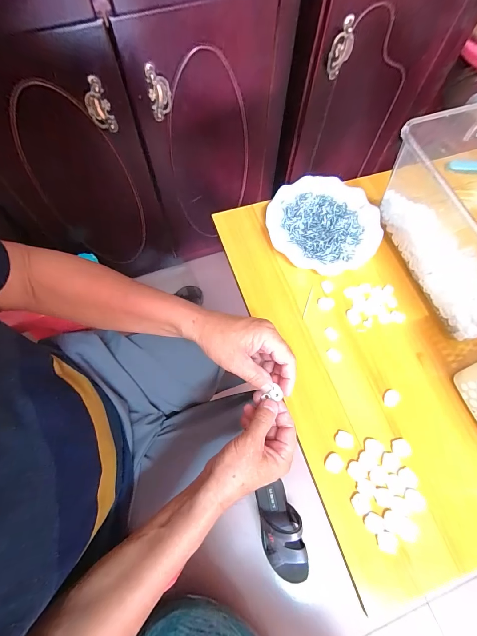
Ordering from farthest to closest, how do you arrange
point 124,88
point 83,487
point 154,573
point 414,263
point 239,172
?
point 239,172 → point 124,88 → point 414,263 → point 83,487 → point 154,573

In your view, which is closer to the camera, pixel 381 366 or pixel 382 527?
pixel 382 527

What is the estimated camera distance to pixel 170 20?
53.3cm

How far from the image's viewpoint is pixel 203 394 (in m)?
0.503

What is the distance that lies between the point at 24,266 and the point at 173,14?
0.478 metres

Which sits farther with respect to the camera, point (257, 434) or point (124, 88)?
point (124, 88)

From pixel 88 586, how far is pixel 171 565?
3.42 inches

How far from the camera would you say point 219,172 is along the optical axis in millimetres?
796

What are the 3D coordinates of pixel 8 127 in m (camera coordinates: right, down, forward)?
(-0.412, -0.327, 0.569)

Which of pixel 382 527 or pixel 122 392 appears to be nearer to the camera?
pixel 382 527

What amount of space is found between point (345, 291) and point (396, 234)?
124mm

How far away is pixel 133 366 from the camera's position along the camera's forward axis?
1.536 feet

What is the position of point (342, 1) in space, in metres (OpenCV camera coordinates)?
(0.178, -0.528, 0.577)

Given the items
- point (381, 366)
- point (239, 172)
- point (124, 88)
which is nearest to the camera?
point (381, 366)

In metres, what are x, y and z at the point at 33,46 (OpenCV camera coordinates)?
(-0.308, -0.396, 0.494)

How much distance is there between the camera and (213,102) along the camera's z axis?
2.123 feet

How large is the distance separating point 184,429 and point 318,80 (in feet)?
2.505

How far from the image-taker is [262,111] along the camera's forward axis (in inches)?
29.86

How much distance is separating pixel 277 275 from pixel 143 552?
0.400m

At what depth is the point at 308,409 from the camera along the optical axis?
38.9cm

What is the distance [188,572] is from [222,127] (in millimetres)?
1096

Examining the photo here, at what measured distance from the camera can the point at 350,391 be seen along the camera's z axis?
1.302ft

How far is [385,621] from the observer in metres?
0.636
